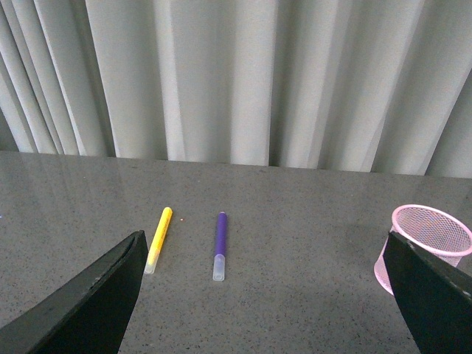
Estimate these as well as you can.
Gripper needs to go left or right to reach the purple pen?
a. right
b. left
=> b. left
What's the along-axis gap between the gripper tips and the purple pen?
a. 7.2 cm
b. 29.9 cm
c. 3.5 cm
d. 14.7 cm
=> b. 29.9 cm
